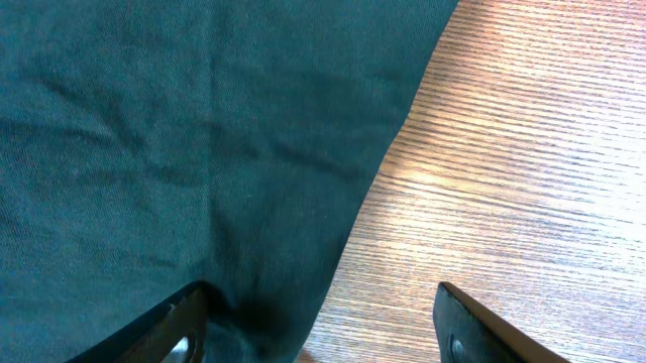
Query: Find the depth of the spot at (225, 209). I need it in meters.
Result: about 0.094 meters
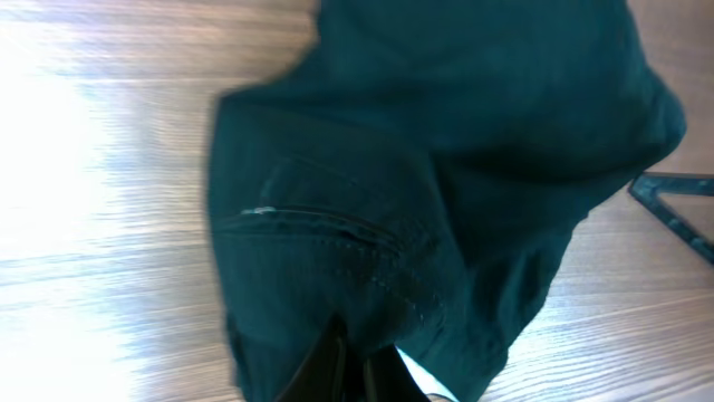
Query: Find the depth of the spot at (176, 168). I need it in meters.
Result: about 0.234 meters
